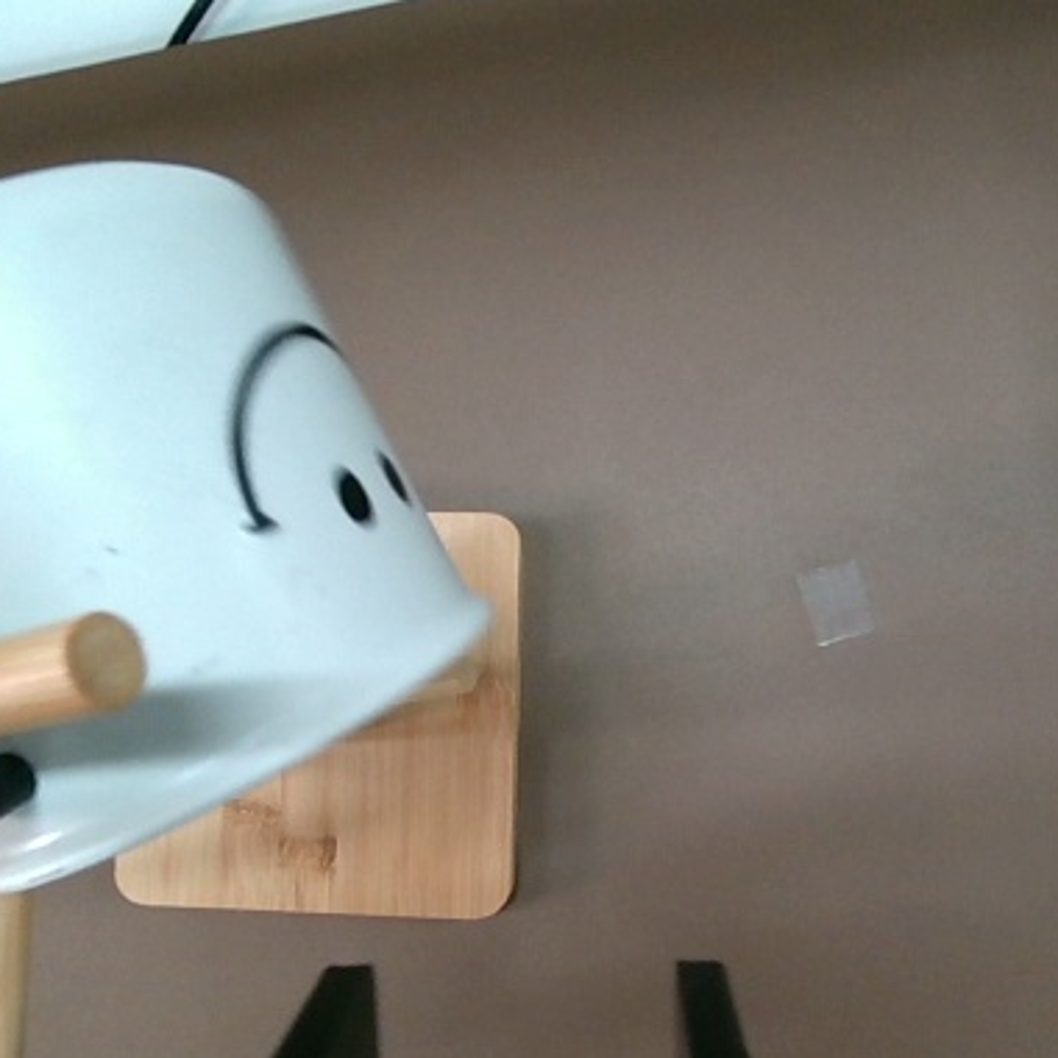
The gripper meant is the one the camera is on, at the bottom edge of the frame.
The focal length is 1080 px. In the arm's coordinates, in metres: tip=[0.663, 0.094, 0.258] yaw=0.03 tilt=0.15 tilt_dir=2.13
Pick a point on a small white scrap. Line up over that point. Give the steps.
Small white scrap: at (836, 594)
Going straight down, the gripper lands at: (622, 799)
Offset right in the image ≈ 0.085 m
Offset up in the image ≈ 0.079 m
Image right, in the arm's axes = (cos(yaw), sin(yaw)) = (cos(0.03), sin(0.03)) = (1.000, 0.030)
Image up, in the arm's axes = (-sin(yaw), cos(yaw)) = (-0.030, 1.000)
Move = offset right × image right + offset up × image up = 0.085 × (1.000, 0.030) + 0.079 × (-0.030, 1.000) = (0.083, 0.082) m
Goal = tip + move = (0.663, 0.094) + (0.083, 0.082) = (0.746, 0.176) m
Distance to move = √(0.083² + 0.082²) = 0.117 m
Lined up before the move (within 0.02 m)? 0.117 ≥ 0.02, so no
